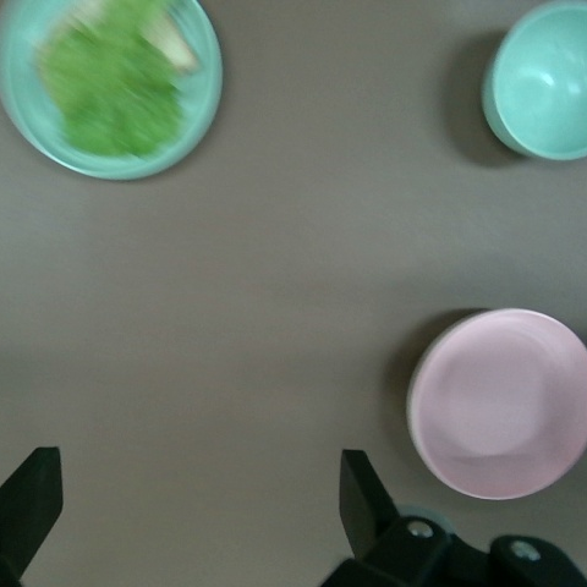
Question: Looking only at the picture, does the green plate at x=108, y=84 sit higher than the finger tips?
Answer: yes

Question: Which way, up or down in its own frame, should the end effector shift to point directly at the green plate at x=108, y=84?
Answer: up

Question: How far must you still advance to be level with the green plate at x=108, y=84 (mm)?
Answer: 284

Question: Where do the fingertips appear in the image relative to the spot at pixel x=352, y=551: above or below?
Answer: above

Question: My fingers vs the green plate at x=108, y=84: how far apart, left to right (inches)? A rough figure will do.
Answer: left 4

